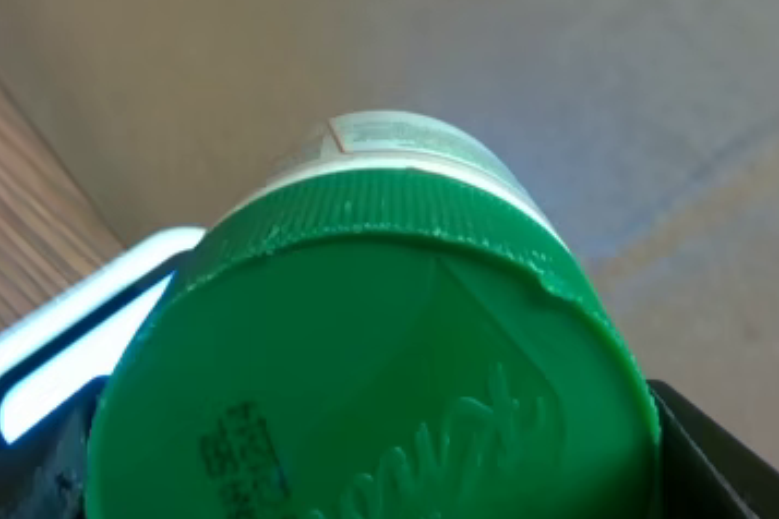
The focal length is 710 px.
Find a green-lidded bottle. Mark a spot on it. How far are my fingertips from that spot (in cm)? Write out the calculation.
Where the fingertips would meet: at (398, 418), depth ≈ 9.5 cm
Green-lidded bottle: at (378, 400), depth ≈ 7.1 cm
Ahead = object depth - fingertip depth = 7.1 - 9.5 = -2.4 cm
Right of the fingertips ≈ -0.2 cm
Down from the fingertips ≈ -1.0 cm
Distance = sqrt(ahead^2 + right^2 + down^2) = sqrt((-2.4)^2 + (-0.2)^2 + (-1.0)^2) = 2.6 cm
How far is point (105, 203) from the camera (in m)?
0.32
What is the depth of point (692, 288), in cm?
22.5
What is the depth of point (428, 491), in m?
0.07
